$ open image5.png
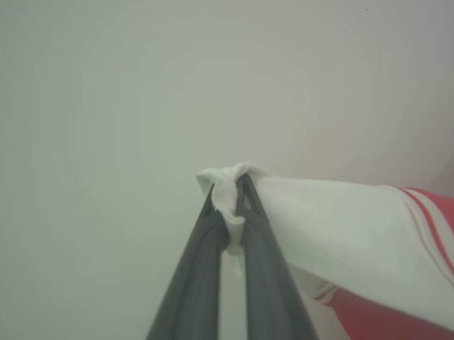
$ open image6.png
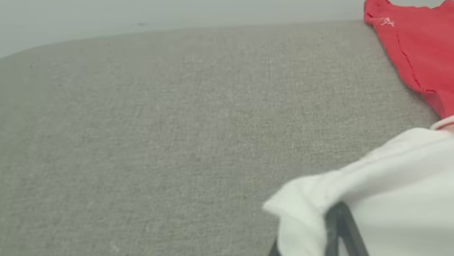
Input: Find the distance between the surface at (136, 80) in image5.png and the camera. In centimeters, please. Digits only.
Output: 28.4
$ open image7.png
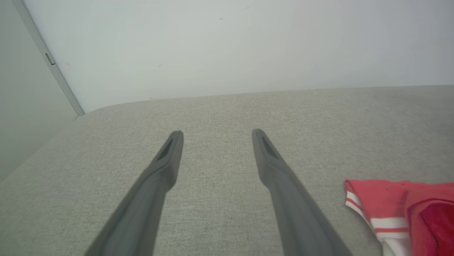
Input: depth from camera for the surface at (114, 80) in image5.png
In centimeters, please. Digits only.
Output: 28.0
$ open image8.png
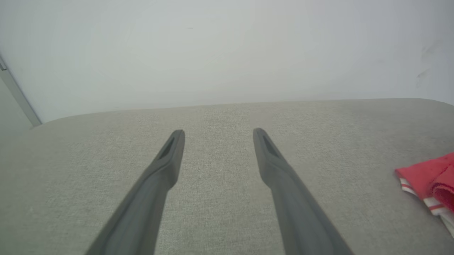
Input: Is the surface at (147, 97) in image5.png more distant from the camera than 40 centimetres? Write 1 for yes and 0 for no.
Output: 0
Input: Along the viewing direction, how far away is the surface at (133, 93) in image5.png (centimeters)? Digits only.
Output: 28.9
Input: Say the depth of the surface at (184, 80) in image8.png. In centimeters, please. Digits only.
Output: 54.7
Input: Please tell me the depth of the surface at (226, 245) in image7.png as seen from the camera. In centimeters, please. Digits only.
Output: 15.6
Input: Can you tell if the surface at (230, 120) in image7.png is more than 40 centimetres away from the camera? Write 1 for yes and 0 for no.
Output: 0
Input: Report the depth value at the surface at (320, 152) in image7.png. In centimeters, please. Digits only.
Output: 23.6
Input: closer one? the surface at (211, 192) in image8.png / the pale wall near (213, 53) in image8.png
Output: surface at (211, 192) in image8.png
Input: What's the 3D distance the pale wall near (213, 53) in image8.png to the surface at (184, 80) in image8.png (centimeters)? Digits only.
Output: 12.1
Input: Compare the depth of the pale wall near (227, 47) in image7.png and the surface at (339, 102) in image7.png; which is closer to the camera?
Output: surface at (339, 102) in image7.png
